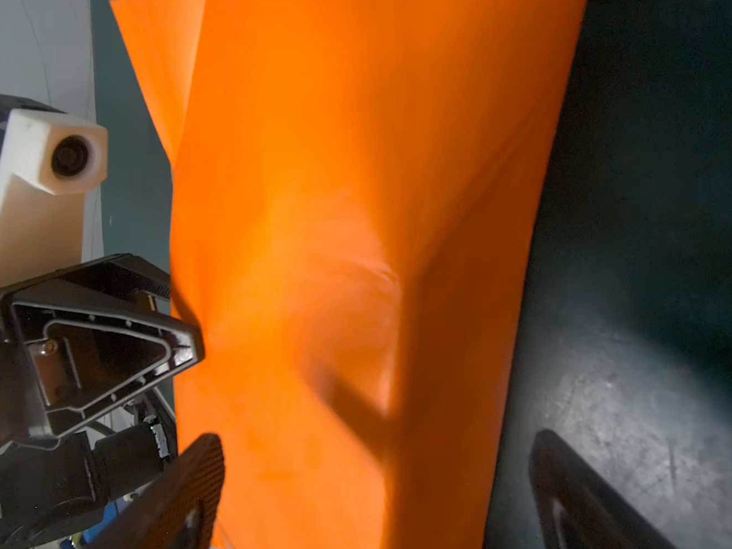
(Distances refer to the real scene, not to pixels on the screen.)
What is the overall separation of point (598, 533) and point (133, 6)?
0.218 meters

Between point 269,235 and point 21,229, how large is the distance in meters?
0.140

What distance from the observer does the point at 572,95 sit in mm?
123

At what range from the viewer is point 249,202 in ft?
0.414

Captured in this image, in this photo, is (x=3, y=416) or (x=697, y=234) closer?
(x=697, y=234)

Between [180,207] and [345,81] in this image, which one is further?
[180,207]

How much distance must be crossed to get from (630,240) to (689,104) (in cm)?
4.0

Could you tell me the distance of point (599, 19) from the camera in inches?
4.48

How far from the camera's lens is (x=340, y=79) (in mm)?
93

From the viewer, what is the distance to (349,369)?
0.383 ft

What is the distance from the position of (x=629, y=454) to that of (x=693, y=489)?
17 mm

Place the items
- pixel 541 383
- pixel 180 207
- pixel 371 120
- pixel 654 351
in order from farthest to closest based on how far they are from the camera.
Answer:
pixel 180 207 → pixel 541 383 → pixel 654 351 → pixel 371 120

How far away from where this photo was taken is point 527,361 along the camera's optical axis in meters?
0.148

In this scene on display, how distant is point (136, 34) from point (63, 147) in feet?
0.200

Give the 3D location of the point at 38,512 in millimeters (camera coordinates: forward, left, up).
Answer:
(351, 294, -198)

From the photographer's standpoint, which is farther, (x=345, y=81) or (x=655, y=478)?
(x=655, y=478)

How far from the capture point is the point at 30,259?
181mm

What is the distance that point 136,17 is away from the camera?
148 millimetres

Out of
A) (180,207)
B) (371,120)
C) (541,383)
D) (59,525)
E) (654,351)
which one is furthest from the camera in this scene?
(59,525)

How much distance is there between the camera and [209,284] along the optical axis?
0.525 ft

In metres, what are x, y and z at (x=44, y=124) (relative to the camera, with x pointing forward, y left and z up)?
(0.156, 0.140, 0.061)

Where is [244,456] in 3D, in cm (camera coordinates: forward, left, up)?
(16.2, 5.1, -7.1)

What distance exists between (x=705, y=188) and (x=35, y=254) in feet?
0.893
